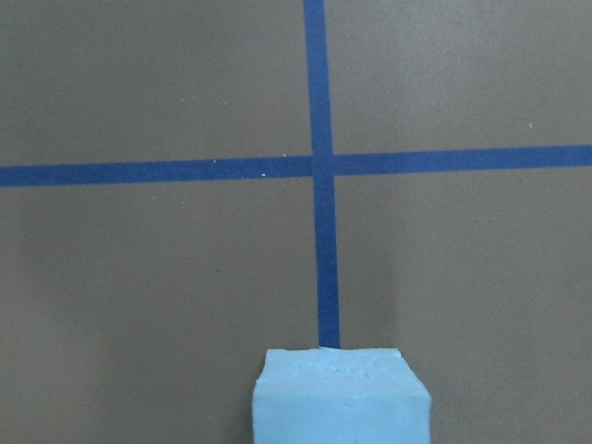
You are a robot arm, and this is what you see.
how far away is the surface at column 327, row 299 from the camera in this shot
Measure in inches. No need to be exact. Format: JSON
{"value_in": 8}
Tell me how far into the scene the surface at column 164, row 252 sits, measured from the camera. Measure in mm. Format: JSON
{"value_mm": 204}
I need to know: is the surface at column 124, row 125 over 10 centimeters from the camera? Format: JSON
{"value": true}
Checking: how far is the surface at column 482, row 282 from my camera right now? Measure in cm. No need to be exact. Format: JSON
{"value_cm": 20}
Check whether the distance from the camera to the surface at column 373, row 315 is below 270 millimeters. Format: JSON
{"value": true}
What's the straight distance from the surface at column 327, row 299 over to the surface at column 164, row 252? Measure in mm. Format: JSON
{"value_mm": 81}
